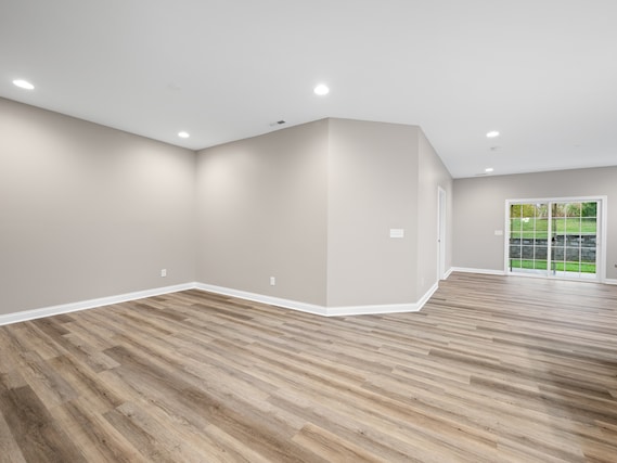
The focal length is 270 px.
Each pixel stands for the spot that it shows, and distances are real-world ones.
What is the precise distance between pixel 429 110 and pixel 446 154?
7.83 ft

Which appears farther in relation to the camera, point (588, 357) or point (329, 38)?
point (588, 357)

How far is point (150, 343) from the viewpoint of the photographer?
8.98ft

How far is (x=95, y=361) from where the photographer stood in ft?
7.69

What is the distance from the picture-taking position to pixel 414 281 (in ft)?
12.9

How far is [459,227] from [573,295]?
3100 mm

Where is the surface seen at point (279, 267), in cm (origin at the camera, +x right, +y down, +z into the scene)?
(-46, 55, 414)

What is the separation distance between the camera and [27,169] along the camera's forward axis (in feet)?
10.9

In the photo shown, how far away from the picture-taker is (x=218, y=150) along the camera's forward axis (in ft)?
16.1

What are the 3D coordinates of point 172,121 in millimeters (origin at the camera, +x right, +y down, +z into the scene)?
(-1969, -1587, 3853)

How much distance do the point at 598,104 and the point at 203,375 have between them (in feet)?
16.9

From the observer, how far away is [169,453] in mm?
1411

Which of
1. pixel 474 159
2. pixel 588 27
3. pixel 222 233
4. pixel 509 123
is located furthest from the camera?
pixel 474 159

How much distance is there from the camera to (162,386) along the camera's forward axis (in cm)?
201

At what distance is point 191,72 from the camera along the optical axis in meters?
2.62

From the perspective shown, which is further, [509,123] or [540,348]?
[509,123]

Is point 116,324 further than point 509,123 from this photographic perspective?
No

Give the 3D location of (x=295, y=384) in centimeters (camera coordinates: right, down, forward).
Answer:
(-10, 118, 208)

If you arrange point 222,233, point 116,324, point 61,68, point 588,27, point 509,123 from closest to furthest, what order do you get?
point 588,27, point 61,68, point 116,324, point 509,123, point 222,233

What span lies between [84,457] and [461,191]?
8798mm

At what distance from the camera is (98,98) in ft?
10.3

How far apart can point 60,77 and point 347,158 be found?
10.8ft

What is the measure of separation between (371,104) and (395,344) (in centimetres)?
276
